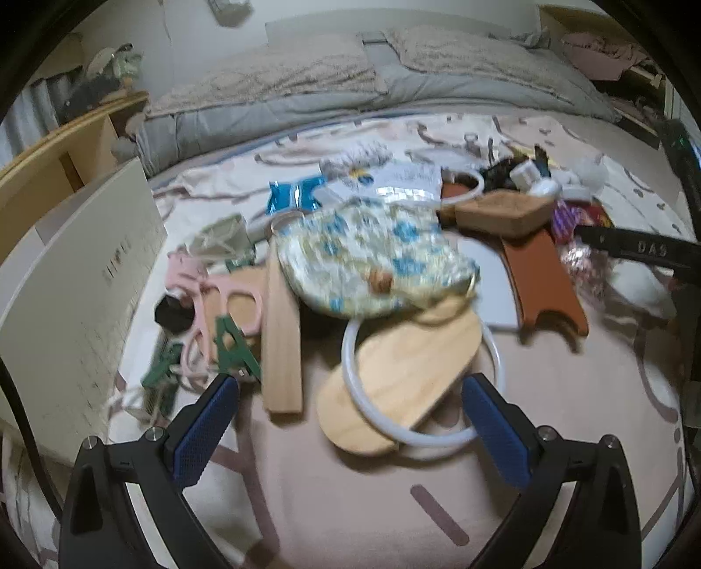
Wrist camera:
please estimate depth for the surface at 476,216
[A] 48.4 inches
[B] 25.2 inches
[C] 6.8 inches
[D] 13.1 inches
[C]
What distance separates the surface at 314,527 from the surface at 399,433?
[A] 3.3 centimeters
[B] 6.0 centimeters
[B]
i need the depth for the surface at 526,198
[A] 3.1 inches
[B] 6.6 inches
[B]
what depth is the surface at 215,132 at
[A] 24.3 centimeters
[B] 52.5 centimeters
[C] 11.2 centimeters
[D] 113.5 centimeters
[B]
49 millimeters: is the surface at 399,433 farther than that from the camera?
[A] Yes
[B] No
[A]
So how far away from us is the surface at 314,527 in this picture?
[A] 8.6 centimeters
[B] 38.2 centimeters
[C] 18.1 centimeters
[A]
